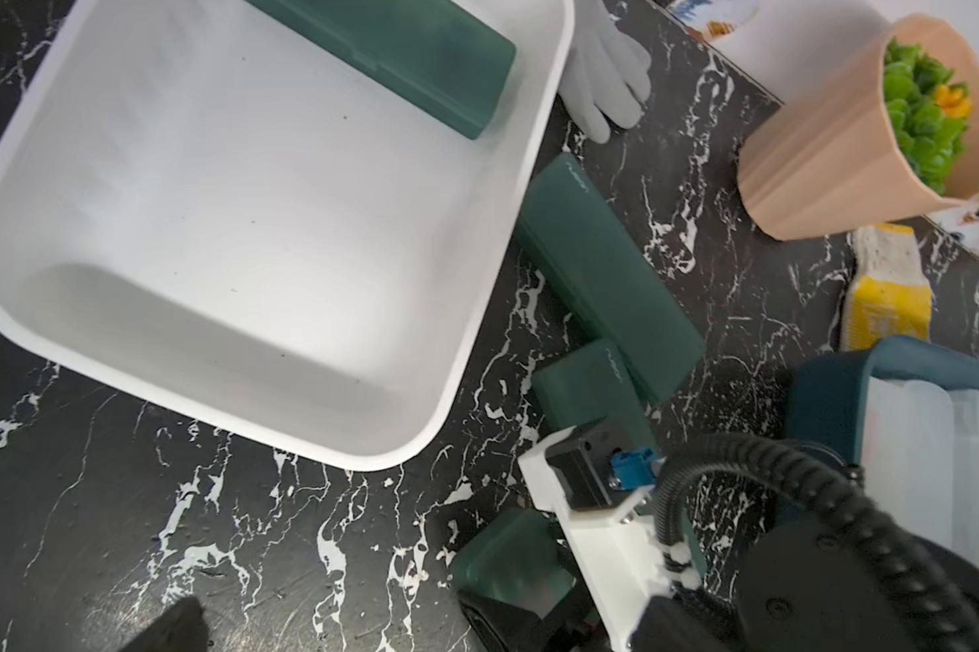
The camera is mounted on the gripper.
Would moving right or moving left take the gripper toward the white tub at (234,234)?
Left.
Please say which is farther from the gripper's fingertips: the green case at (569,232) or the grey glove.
The grey glove.
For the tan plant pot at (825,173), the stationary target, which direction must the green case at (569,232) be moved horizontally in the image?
Right.
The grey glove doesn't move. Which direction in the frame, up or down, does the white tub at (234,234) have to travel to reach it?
Up.
